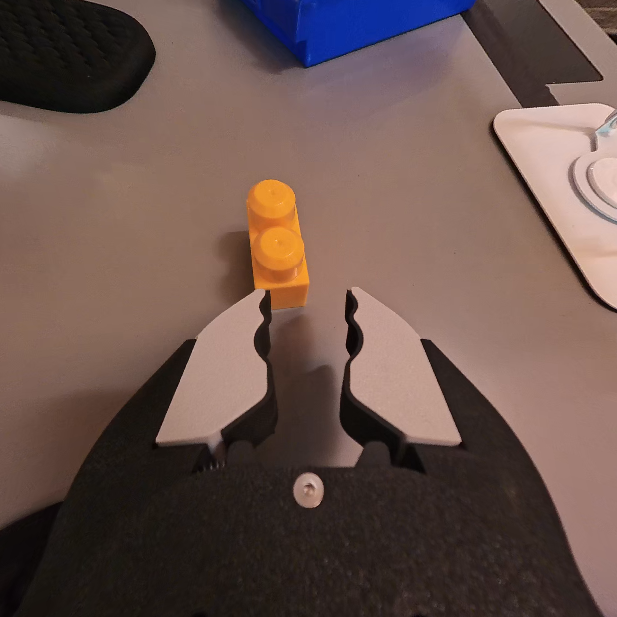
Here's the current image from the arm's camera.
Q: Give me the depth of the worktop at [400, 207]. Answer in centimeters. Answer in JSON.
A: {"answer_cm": 22.2}
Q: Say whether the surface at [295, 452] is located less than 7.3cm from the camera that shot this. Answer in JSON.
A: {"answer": false}
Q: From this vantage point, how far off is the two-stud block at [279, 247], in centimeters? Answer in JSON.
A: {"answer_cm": 13.2}
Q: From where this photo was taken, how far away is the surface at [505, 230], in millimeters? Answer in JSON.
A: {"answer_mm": 223}
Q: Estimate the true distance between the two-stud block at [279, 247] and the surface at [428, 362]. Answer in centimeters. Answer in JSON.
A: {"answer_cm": 8.8}
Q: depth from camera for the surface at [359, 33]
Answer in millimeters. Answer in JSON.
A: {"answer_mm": 271}
